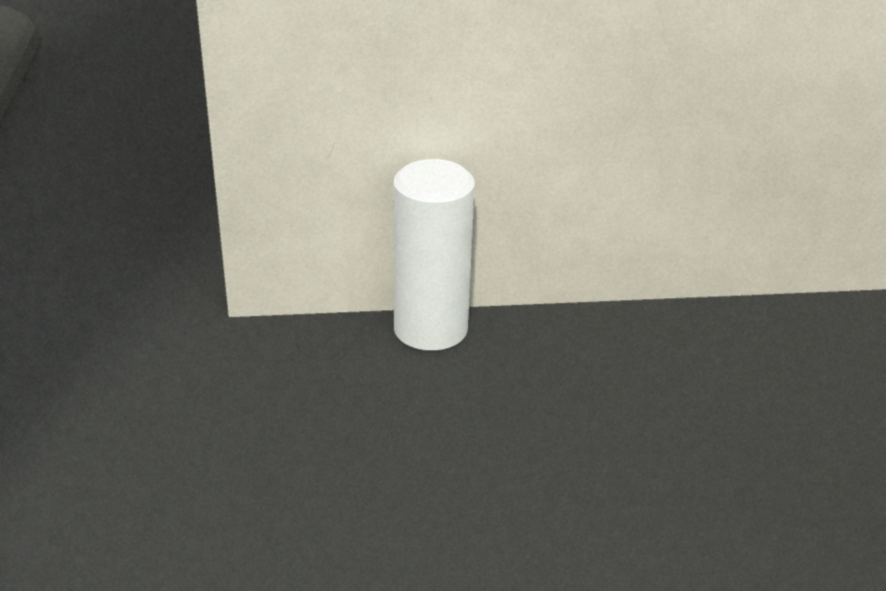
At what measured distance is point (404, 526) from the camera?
0.787 feet

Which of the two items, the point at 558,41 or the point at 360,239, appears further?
the point at 360,239

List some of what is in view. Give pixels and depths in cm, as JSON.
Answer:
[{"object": "cylinder", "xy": [432, 253], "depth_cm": 26.8}]

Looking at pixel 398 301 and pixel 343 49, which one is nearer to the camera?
pixel 343 49

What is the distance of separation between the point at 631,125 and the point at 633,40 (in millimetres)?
21

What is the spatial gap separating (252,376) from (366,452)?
0.04m

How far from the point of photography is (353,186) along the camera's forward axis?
277 millimetres

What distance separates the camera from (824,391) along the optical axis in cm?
27.7

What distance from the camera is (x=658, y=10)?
259 millimetres

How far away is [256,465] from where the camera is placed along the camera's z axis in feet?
0.83

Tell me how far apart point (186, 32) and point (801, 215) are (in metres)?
0.24

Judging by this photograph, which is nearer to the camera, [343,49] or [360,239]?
[343,49]

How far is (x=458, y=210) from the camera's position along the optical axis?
26.3 cm

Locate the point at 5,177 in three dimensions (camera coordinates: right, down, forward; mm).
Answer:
(-127, -34, 346)

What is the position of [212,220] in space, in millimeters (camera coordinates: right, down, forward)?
(-64, -21, 331)

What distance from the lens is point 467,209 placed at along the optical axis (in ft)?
0.87

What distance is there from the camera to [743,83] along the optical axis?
0.27 metres

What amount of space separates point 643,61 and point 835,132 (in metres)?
0.05
